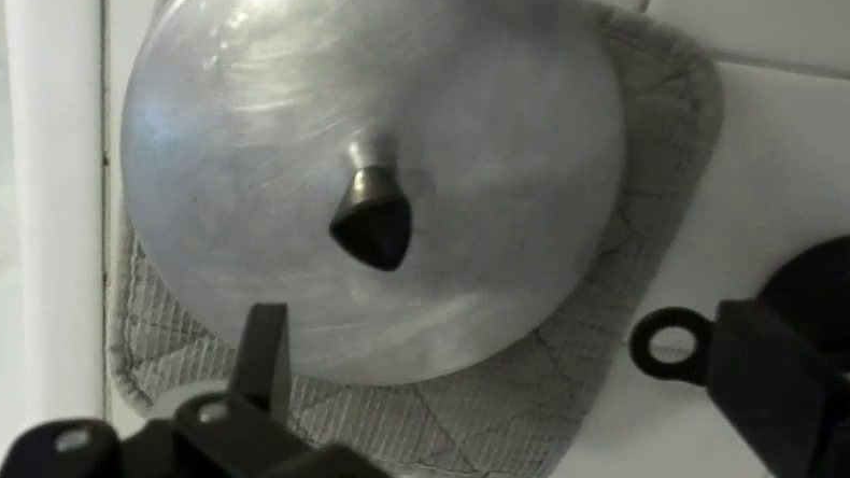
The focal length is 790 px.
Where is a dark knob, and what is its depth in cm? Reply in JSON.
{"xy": [373, 221], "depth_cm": 20.0}
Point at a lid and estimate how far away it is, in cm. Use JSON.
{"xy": [373, 116], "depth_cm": 21.8}
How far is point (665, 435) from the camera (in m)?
0.318
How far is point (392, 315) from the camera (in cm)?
24.9
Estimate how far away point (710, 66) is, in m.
0.241
